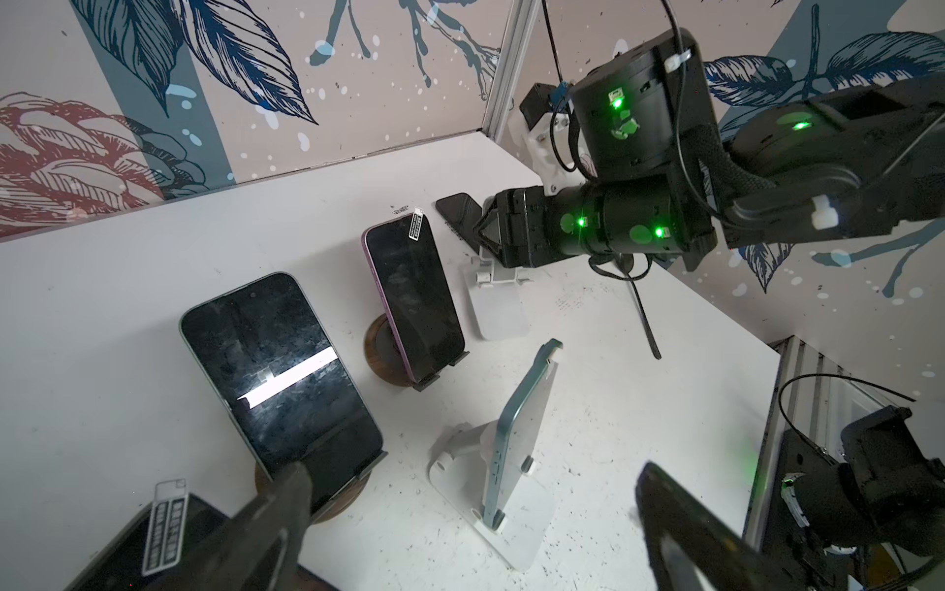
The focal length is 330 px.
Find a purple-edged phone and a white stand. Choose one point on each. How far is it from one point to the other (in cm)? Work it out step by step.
Purple-edged phone: pixel (414, 297), depth ≈ 31.5 cm
White stand: pixel (498, 311), depth ≈ 44.6 cm
Gap across the image ≈ 9.4 cm
Depth gap = 44.6 - 31.5 = 13.1 cm
Straight-line distance = √(gap across the image² + depth gap²) = √(9.4² + 13.1²) = 16.1 cm
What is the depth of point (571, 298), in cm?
49.7
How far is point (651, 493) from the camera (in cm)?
8.7
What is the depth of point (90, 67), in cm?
34.6
